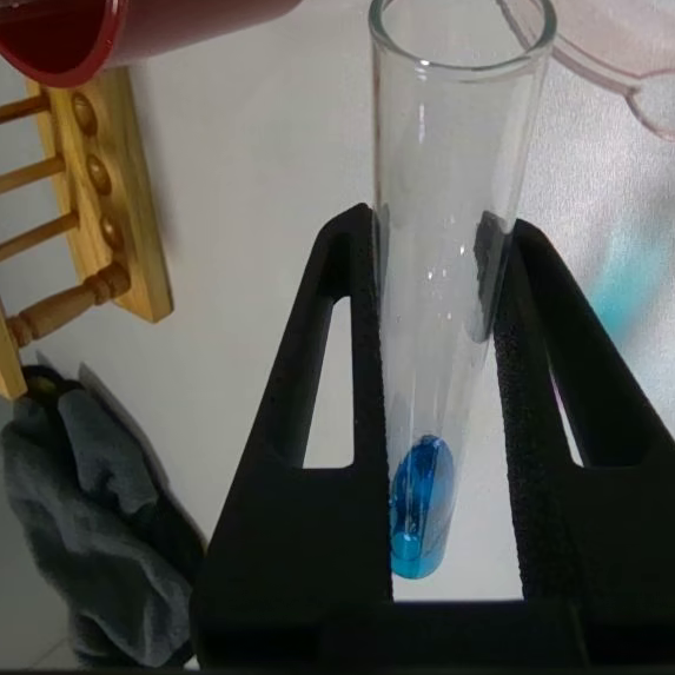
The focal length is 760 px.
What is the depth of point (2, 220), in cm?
47.3
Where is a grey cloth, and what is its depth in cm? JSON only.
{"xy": [80, 488], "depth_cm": 47.5}
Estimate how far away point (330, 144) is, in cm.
25.5
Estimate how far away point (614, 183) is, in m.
0.194
